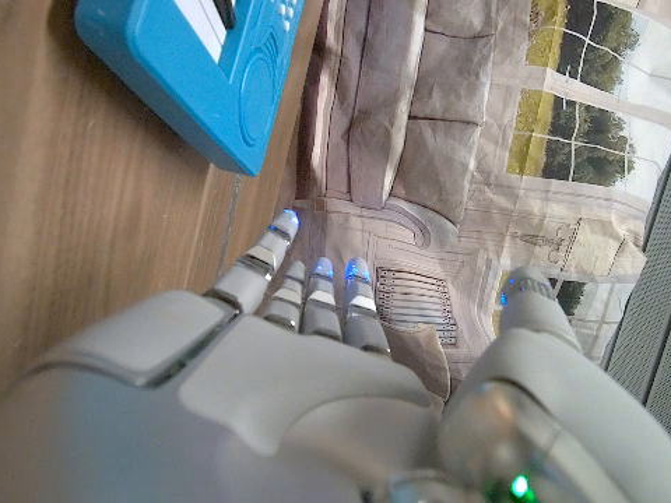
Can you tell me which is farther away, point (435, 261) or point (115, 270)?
Point (435, 261)

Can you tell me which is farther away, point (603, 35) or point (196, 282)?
Point (603, 35)

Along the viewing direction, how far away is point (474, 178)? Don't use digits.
Sixty-three centimetres

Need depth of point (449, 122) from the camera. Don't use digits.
Sixty-two centimetres

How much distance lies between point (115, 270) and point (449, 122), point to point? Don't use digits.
Sixty centimetres

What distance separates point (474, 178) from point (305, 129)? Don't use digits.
Thirty-five centimetres

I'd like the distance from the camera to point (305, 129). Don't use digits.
Sixty-three centimetres

